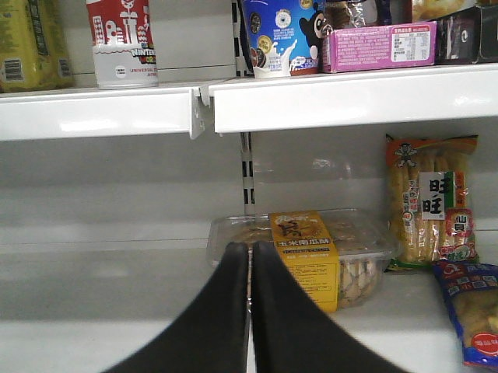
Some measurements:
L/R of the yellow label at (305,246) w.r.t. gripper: Right
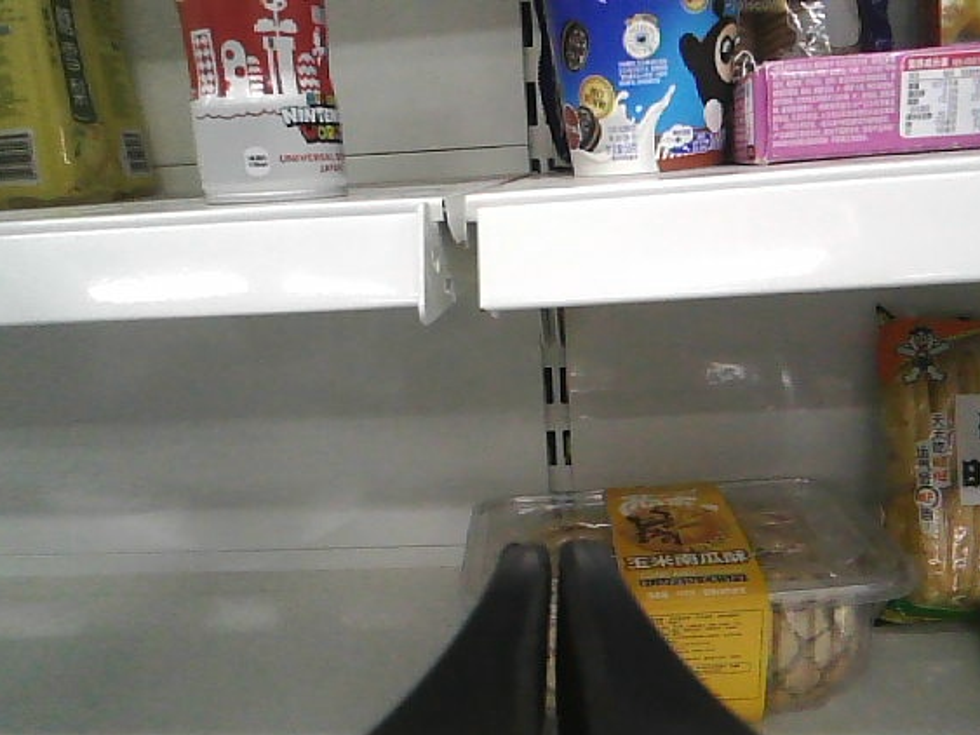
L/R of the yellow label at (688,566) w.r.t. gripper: Right
